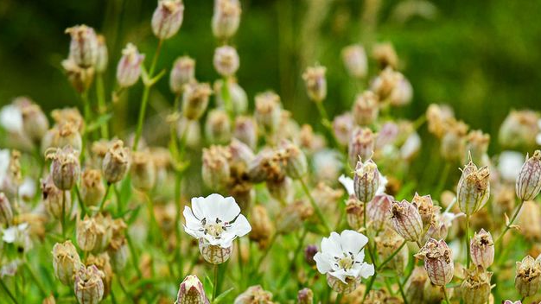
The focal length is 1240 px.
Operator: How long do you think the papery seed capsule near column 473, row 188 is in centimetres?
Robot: Estimated 1.6cm.
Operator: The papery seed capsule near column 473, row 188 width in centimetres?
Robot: It's about 1.0cm across.
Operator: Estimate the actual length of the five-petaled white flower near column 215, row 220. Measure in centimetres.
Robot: It measures roughly 2.3cm.
